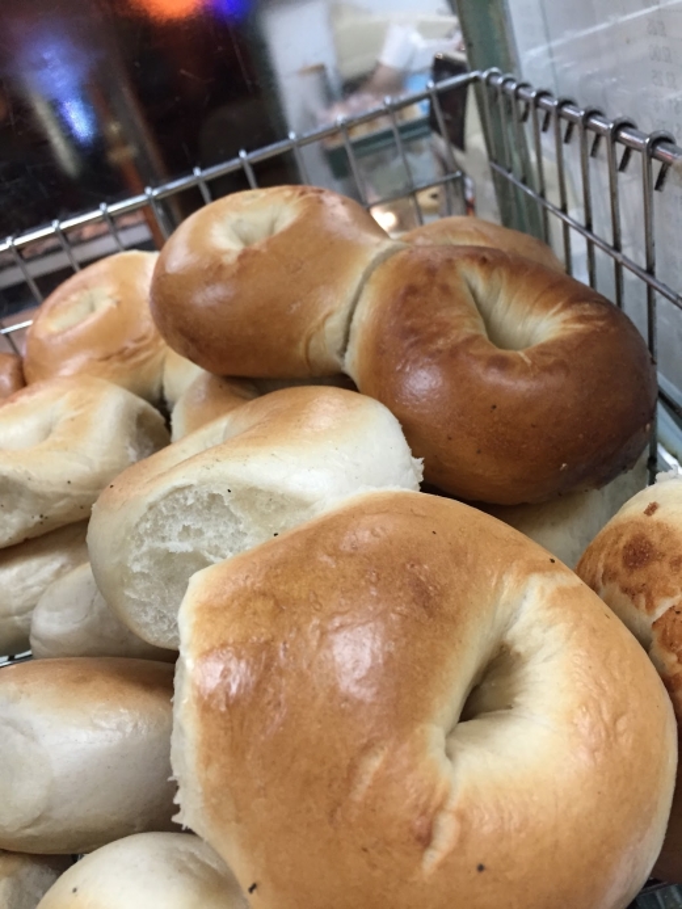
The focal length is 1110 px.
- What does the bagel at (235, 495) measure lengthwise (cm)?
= 10
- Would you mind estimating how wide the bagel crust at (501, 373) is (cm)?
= 10
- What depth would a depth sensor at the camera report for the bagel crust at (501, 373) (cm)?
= 35
